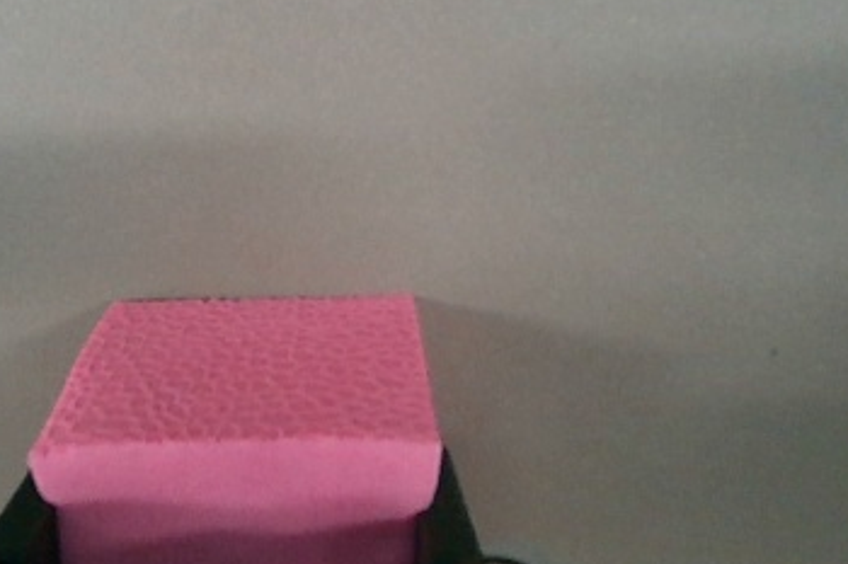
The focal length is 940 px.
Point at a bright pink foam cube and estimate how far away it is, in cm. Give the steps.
Pixel: (236, 456)
Opposite edges: (60, 521), (416, 514)
Size in the image = sqrt((416 - 60)**2 + (521 - 514)**2) = 356 px
Real size ~ 4.9 cm
Distance = focal length * real size / size in the image = 940 * 4.9 / 356 = 12.9 cm
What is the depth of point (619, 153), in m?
0.173
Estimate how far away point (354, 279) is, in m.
0.182
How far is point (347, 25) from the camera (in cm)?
17.3
